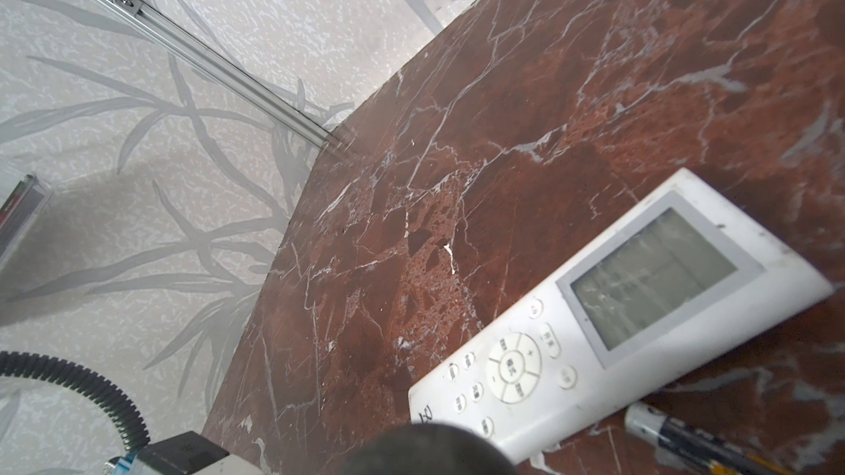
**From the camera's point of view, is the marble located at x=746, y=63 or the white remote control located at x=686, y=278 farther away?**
The marble

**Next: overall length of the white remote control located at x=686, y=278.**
151 millimeters

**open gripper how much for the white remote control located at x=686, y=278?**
52 millimeters

